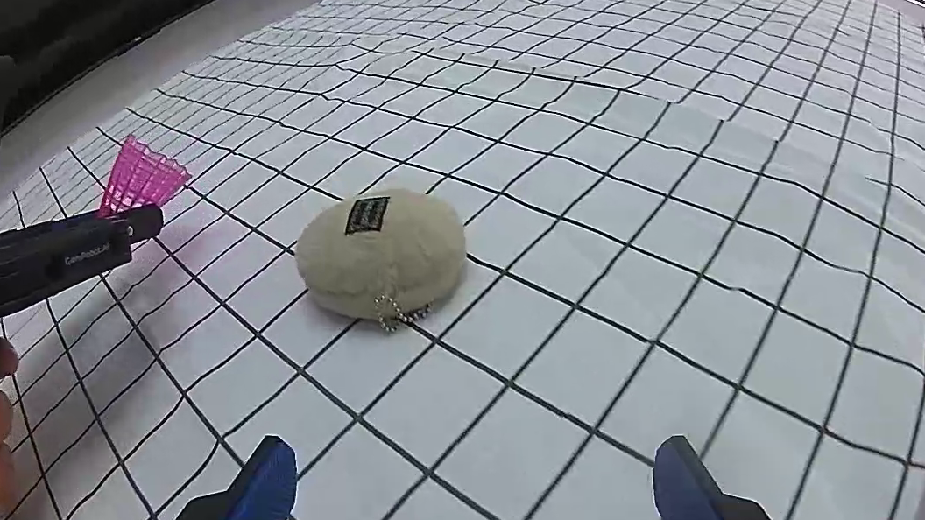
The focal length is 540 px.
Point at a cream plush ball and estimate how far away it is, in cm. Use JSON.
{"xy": [383, 256], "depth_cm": 21.2}
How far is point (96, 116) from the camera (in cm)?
110.7
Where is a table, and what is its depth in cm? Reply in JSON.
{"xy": [648, 263], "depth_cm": 23.8}
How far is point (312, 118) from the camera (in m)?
0.40
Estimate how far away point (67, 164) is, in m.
0.49
